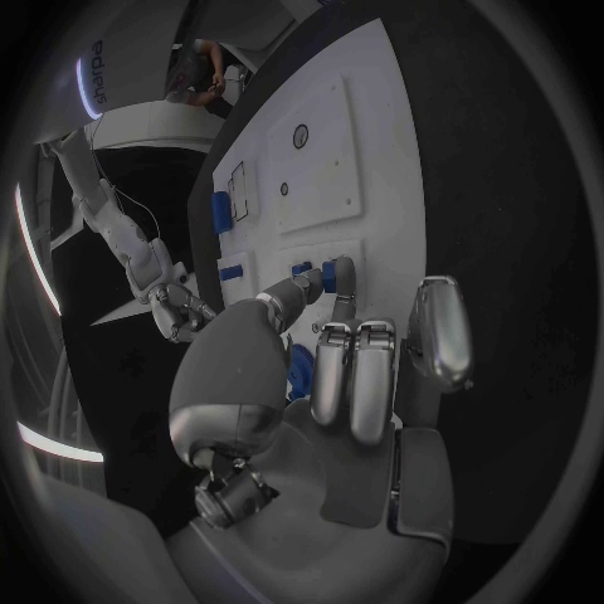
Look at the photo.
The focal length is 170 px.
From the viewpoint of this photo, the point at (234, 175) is 228mm away.
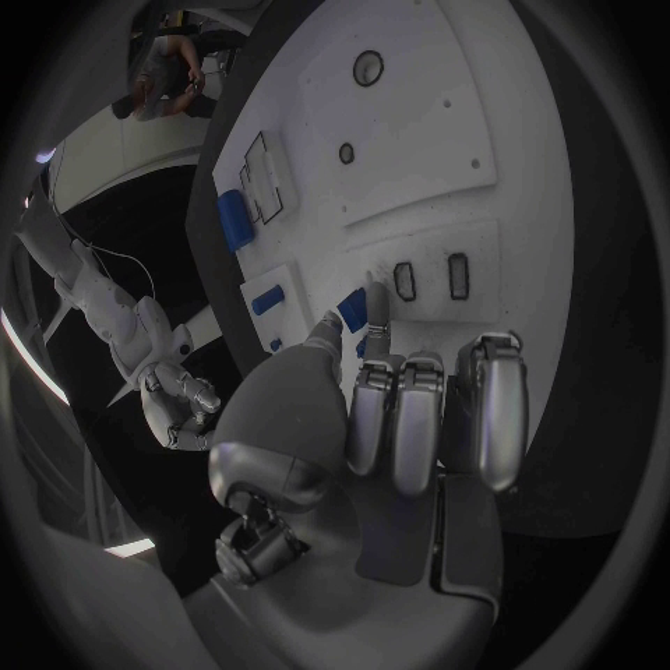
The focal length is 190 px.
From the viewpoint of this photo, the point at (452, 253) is 99mm away.
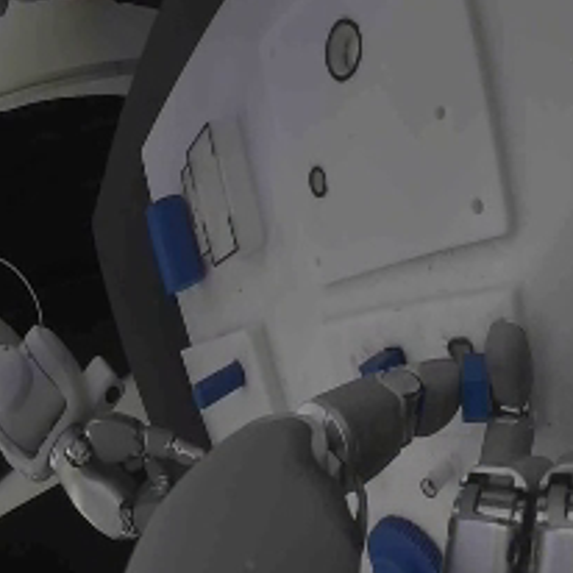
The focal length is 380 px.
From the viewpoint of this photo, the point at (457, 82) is 122mm away.
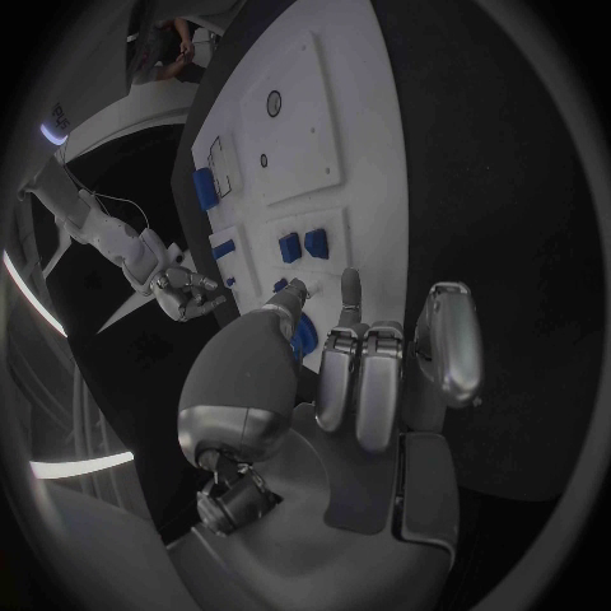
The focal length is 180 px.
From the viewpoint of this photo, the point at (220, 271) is 369mm away.
